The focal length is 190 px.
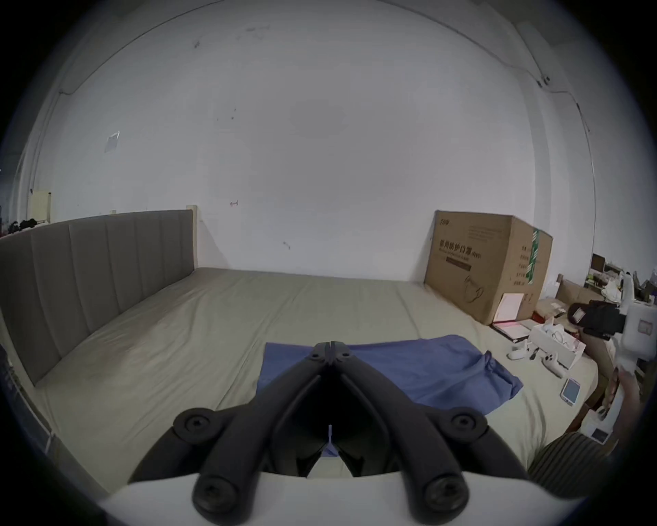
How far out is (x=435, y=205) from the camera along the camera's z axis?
3.693 feet

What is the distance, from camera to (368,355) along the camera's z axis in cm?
46.8

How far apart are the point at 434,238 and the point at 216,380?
4.367 feet

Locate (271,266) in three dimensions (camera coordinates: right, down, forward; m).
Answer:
(-0.341, 0.014, 1.121)

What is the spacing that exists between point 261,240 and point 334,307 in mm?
605

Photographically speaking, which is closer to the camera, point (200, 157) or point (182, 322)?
point (182, 322)

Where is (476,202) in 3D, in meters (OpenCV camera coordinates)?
(1.102, -0.460, 1.130)

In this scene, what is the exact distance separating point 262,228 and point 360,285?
640mm

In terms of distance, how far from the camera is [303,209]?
3.478 ft

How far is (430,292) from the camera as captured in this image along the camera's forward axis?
1047 millimetres

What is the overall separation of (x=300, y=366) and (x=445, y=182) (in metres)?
1.413

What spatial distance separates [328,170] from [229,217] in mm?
633

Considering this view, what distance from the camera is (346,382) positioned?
0.244 ft

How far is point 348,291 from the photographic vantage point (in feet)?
3.108

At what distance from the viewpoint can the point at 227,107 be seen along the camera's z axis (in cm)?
84.3

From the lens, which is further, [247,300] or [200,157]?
[200,157]

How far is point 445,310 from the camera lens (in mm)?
805

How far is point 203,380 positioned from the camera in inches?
12.37

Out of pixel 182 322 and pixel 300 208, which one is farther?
pixel 300 208

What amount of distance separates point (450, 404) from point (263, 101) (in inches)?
61.20

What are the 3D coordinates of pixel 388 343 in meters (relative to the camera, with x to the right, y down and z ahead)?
(0.173, 0.232, 0.520)

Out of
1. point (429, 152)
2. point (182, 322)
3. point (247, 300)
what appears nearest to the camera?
point (182, 322)

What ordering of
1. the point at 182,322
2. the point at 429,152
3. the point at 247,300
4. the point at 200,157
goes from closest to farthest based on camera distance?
the point at 182,322, the point at 247,300, the point at 200,157, the point at 429,152
